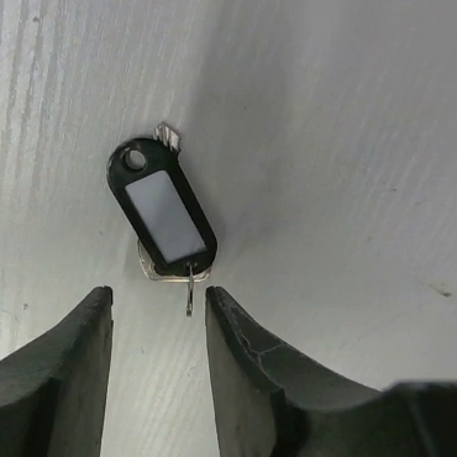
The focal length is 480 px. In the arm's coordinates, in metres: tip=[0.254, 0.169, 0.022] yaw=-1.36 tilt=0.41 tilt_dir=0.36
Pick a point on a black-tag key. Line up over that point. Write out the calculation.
Black-tag key: at (163, 209)
Where the gripper would land: (161, 277)
Offset right in the image: about 0.001 m
Offset up in the image: about 0.023 m
Image right, in the arm's axes = (cos(yaw), sin(yaw)) = (cos(-1.36), sin(-1.36)) = (0.209, -0.978)
Image up, in the arm's axes = (-sin(yaw), cos(yaw)) = (0.978, 0.209)
Move = offset right * image right + offset up * image up = 0.001 * (0.209, -0.978) + 0.023 * (0.978, 0.209) = (0.023, 0.004) m
New position = tip + move = (0.254, 0.169) + (0.023, 0.004) = (0.277, 0.173) m
Length of the move = sqrt(0.023^2 + 0.004^2) = 0.023 m
Lined up before moving (within 0.02 m)? 0.023 >= 0.02, so no
